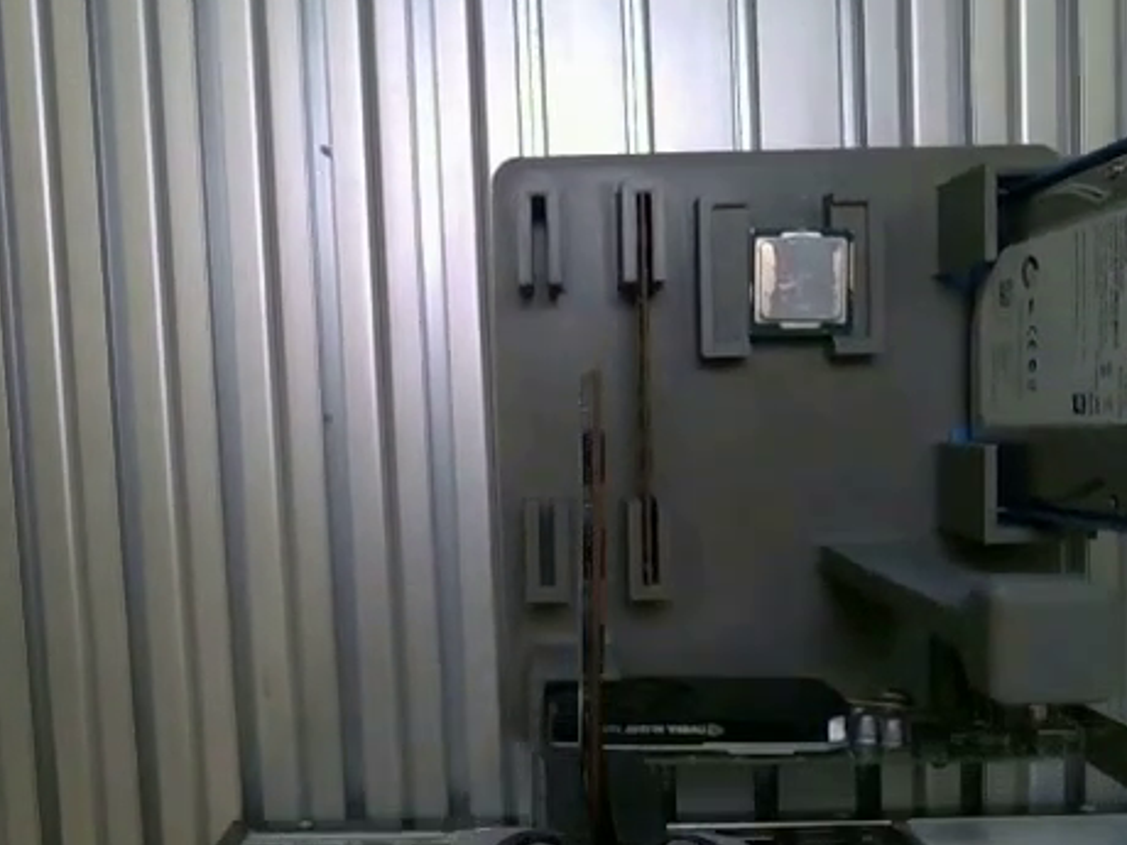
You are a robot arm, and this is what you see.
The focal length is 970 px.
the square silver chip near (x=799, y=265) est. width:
33 millimetres
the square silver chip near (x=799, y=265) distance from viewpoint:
335 millimetres
